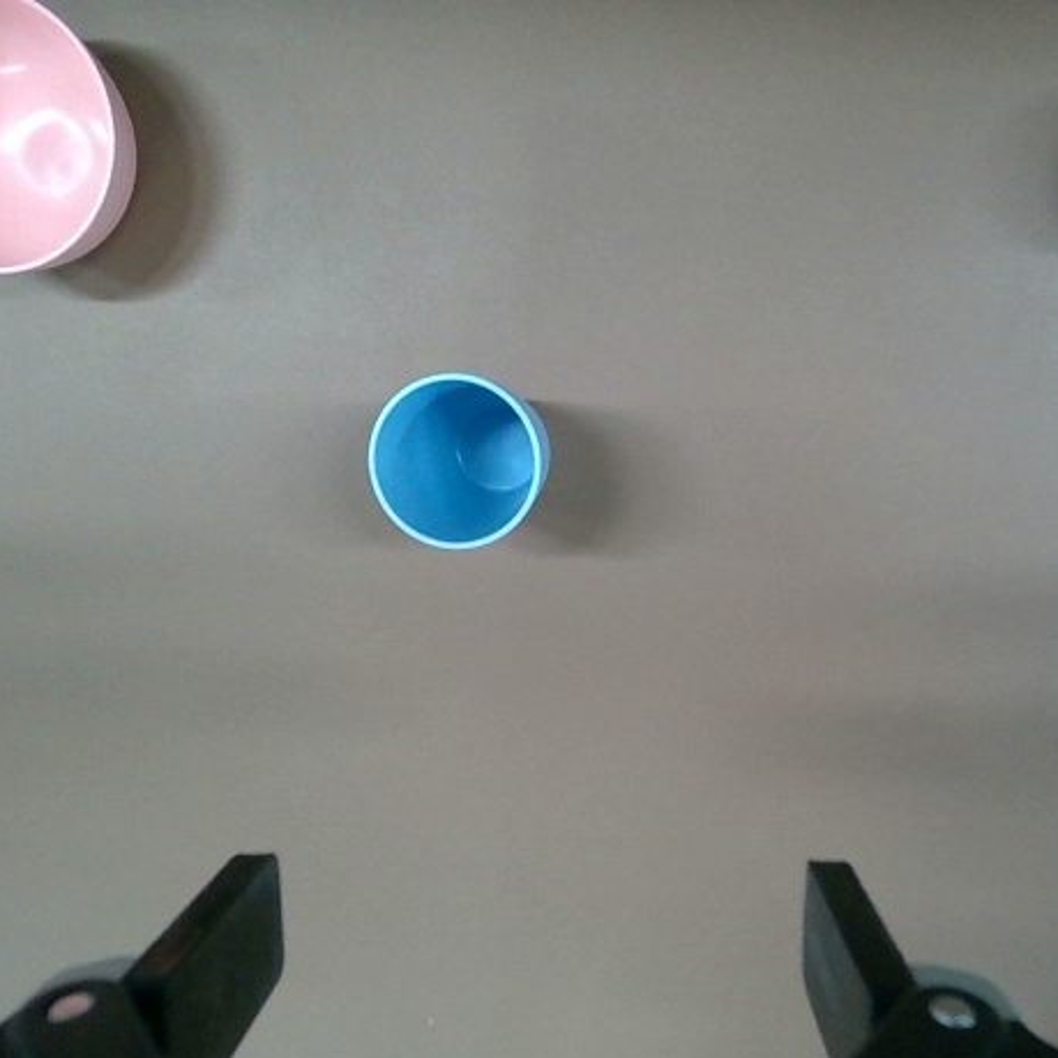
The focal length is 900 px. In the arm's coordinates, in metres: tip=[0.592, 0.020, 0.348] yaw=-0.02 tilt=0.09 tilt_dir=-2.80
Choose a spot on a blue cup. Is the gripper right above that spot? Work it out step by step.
Blue cup: at (457, 448)
Where the gripper would land: (636, 570)
Error right in the image ≈ -0.099 m
Error up in the image ≈ 0.070 m
Image right, in the arm's axes = (cos(yaw), sin(yaw)) = (cos(-0.02), sin(-0.02)) = (1.000, -0.020)
Image up, in the arm's axes = (-sin(yaw), cos(yaw)) = (0.020, 1.000)
Move = error right · image right + error up · image up = -0.099 · (1.000, -0.020) + 0.070 · (0.020, 1.000) = (-0.098, 0.072) m
Goal = tip + move = (0.592, 0.020) + (-0.098, 0.072) = (0.494, 0.092) m
Length of the move = √((-0.098)² + 0.072²) = 0.122 m
Lined up (within 0.02 m)? 0.122 ≥ 0.02, so no
